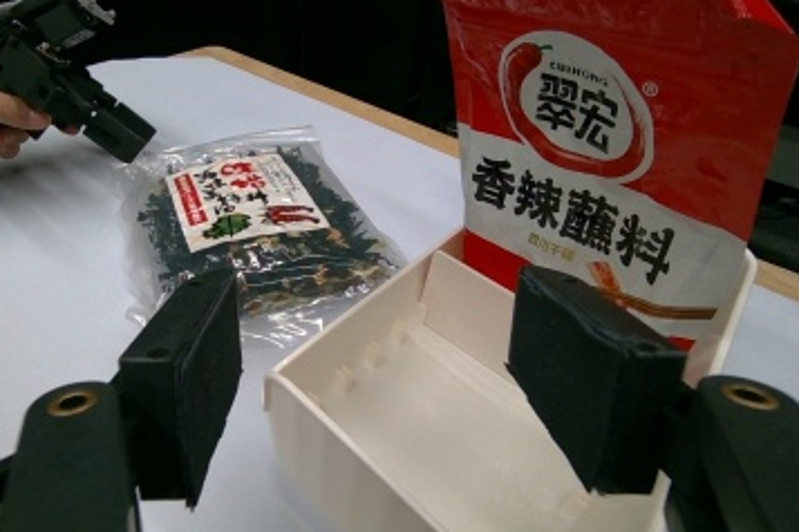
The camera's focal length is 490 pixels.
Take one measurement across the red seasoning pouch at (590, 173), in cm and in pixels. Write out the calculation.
Actual size ≈ 14.0 cm
Opposite edges: (462, 173), (764, 173)
Apparent size = 764 - 462 = 302 px
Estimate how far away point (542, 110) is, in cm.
22.6
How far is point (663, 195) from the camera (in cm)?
19.2
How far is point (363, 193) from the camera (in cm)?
43.4
